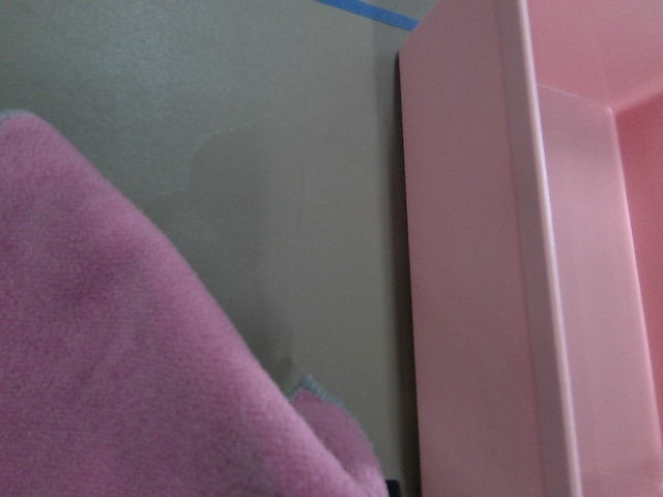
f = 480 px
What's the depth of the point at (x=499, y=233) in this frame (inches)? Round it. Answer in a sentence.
The depth of the point at (x=499, y=233) is 8in.
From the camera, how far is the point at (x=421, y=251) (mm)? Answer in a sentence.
In camera coordinates, the point at (x=421, y=251) has a depth of 266mm.
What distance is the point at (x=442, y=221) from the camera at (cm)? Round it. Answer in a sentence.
Along the camera's viewing axis, the point at (x=442, y=221) is 25cm out.
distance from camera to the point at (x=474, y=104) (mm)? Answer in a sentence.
The camera sees the point at (x=474, y=104) at a depth of 233mm.
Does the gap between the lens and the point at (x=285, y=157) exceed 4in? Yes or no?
Yes
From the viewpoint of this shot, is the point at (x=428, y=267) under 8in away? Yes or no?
No
